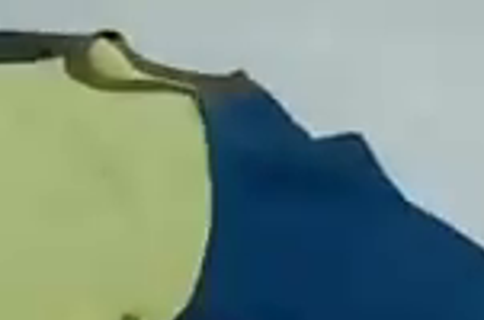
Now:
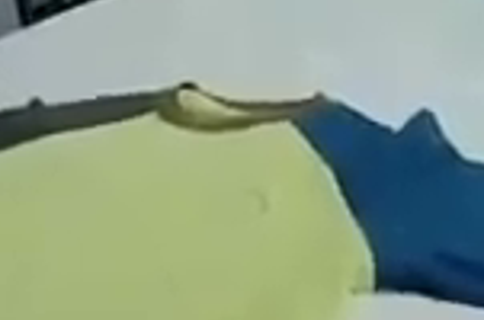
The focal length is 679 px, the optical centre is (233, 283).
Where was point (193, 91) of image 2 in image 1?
[113, 42]
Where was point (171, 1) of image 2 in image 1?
out of view
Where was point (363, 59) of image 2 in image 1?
[333, 42]
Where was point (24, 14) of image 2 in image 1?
out of view
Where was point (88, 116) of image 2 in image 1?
out of view
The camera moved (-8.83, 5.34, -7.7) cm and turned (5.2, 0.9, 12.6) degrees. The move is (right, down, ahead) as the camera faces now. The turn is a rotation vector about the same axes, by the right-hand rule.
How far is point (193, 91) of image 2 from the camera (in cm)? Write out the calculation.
In image 1: (113, 42)
Lens distortion: too large to triangulate
Depth ≈ 52.9 cm
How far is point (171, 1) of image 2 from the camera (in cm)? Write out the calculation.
In image 1: out of view, so can't triangulate
Depth ≈ 89.1 cm
